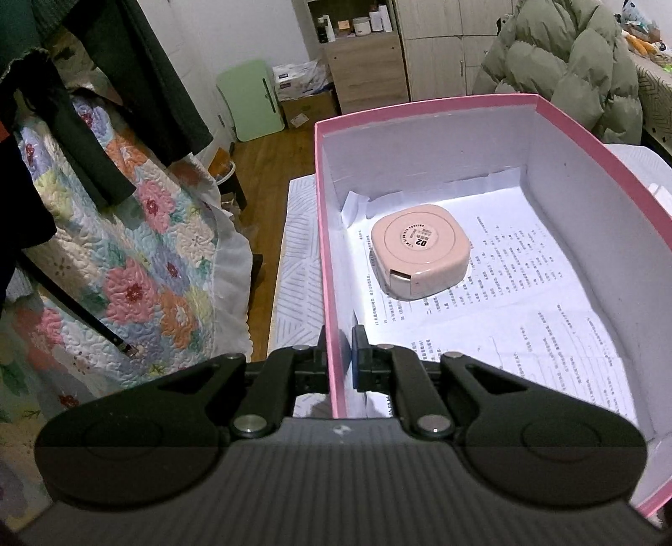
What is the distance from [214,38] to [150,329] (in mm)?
1958

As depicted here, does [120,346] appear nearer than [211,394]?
No

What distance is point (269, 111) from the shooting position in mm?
2044

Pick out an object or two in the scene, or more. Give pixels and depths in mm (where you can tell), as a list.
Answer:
- floral quilt [126, 252]: 590 mm
- round-cornered pink case [420, 252]: 224 mm
- pink box [596, 138]

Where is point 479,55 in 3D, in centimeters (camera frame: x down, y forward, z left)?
(-124.7, 147.5, -86.2)

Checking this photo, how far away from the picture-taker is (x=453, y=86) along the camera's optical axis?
1.66m

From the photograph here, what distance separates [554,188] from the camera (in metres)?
0.22

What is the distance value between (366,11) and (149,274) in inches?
71.48

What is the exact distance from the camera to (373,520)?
3.6 centimetres

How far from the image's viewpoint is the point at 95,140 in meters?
0.56

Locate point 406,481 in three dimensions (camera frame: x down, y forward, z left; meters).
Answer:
(0.039, 0.044, -0.012)

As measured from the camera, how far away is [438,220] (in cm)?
24.0

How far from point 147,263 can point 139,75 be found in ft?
1.58

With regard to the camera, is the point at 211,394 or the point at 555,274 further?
the point at 555,274

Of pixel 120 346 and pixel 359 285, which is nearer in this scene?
pixel 359 285

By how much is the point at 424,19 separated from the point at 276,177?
1.28 m

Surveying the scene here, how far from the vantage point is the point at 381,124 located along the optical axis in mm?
232

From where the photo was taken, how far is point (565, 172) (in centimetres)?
19.8
